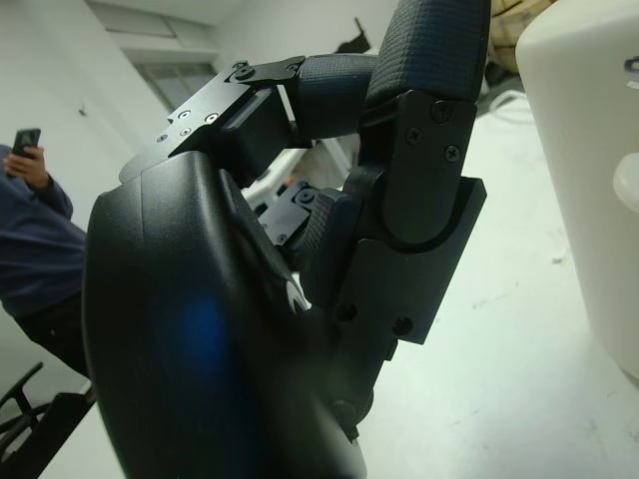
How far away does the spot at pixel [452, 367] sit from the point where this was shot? Roughly 20.3cm from the viewpoint.
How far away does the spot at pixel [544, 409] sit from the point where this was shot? Roughly 15.7cm from the viewpoint.
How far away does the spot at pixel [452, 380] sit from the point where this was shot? Roughly 19.7cm from the viewpoint.
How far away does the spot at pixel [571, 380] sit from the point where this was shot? Roughly 16.1cm from the viewpoint.
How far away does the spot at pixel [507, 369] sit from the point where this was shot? Roughly 18.4cm from the viewpoint.
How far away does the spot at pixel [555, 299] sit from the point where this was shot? Roughly 20.2cm from the viewpoint.
